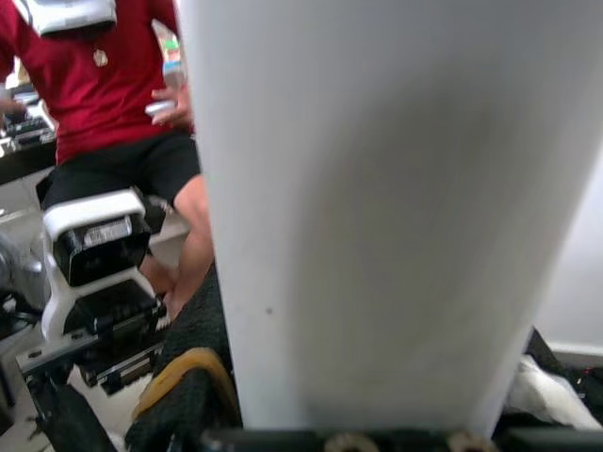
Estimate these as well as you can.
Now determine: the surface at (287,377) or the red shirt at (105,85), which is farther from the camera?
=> red shirt at (105,85)
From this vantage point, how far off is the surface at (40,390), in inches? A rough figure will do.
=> 7
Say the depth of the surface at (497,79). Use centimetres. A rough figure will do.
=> 4
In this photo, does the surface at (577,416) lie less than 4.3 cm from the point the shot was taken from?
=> no
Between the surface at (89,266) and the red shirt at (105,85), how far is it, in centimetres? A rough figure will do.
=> 91
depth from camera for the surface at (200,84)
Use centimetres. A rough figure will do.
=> 5
